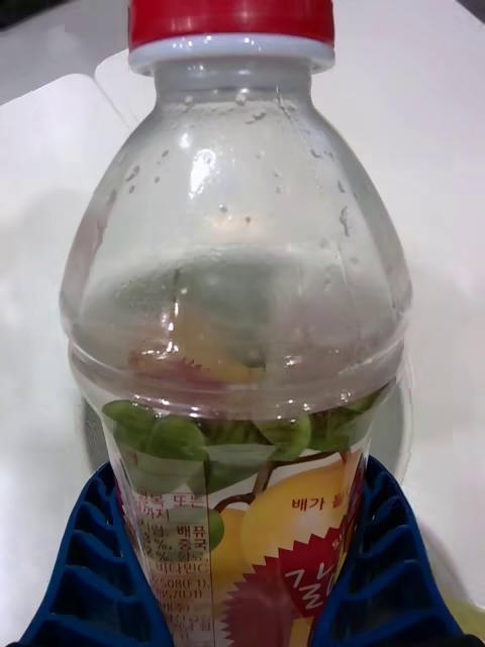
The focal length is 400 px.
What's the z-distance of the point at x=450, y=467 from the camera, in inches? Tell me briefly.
Its depth is about 17.6 in.
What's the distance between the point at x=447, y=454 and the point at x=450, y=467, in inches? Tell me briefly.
Best guess: 0.6 in.
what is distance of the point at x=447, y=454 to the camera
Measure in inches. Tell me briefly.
Close to 17.7 in.
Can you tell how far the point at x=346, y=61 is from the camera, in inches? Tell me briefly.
About 25.5 in.
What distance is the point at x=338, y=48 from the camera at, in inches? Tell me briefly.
Its depth is about 25.9 in.
